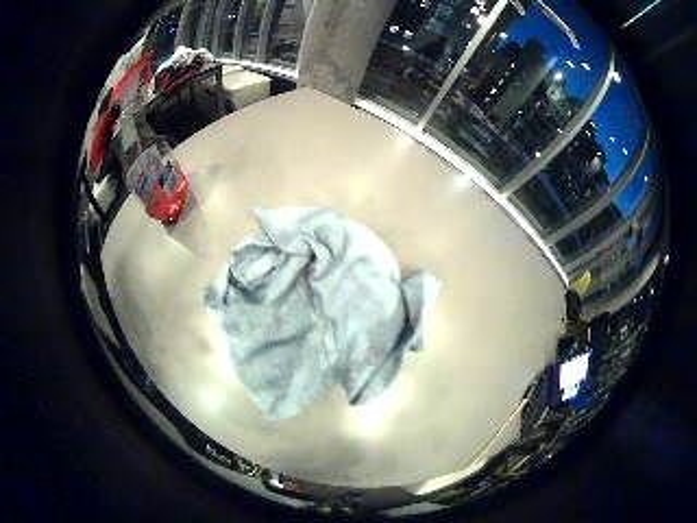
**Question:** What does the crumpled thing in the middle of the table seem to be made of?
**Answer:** It seems to be made of soft fabric.

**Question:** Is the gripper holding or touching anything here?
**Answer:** No gripper fingers can be clearly seen, so nothing is plainly being held or touched.

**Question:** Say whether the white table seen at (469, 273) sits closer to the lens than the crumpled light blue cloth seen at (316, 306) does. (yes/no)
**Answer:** No.

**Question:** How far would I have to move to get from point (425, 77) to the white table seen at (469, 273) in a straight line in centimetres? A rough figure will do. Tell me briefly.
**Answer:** Just about 187cm.

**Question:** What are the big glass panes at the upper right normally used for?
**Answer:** Letting in light and seeing outside

